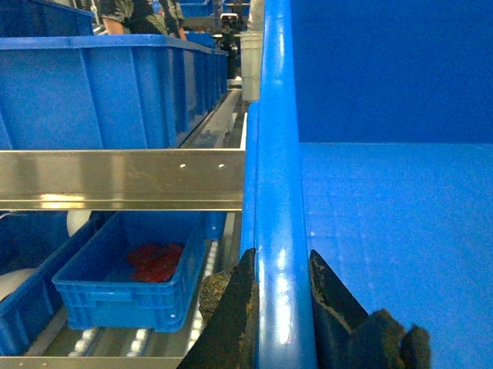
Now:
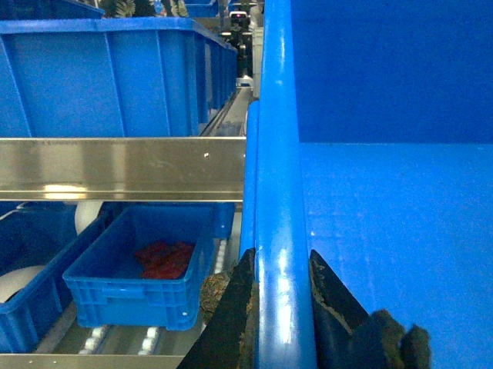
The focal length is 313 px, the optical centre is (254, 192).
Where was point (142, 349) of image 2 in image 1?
[131, 351]
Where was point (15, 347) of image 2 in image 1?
[6, 350]
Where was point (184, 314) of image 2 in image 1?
[172, 316]
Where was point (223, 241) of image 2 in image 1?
[215, 242]
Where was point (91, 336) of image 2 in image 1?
[81, 338]
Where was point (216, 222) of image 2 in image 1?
[207, 224]
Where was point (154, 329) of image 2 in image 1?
[143, 331]
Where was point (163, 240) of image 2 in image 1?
[154, 242]
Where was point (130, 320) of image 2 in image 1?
[120, 322]
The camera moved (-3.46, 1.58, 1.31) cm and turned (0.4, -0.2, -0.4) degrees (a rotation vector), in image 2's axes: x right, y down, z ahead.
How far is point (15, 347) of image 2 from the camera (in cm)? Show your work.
Match in image 1: (6, 350)
Lens distortion: small
Corrected for the turn = (6, 350) rotated by (-0.4, 0.2, 0.4) degrees = (6, 351)
Disparity in x = 6 − 15 = -9 px, too small to triangulate
Depth by eye ≈ 73.7 cm
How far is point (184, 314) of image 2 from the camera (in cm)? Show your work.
Match in image 1: (172, 316)
Lens distortion: small
Corrected for the turn = (172, 316) rotated by (-0.4, 0.2, 0.4) degrees = (172, 318)
Disparity in x = 172 − 184 = -12 px
Pixels from centre = 172 − 254 = -82 px
Depth = (focal length × move right − pixels from centre × move ahead) / disparity = (313 × (-3.46) − (-82) × 1.31) / (-12) = (-1082.98 − (-107.42)) / (-12) = -975.56 / (-12) = 81.3 cm
